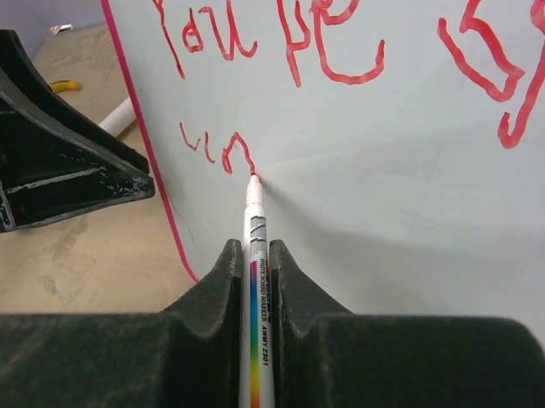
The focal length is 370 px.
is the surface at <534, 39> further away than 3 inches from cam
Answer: yes
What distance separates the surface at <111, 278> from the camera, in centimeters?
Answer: 38 centimeters or so.
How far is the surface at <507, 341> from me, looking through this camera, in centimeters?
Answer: Approximately 3 centimeters.
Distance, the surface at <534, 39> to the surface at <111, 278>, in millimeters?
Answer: Looks like 385 millimeters.
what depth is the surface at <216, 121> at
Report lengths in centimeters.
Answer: The camera is 19 centimeters from the surface at <216, 121>.
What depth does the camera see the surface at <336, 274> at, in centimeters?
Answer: Estimated at 20 centimeters.
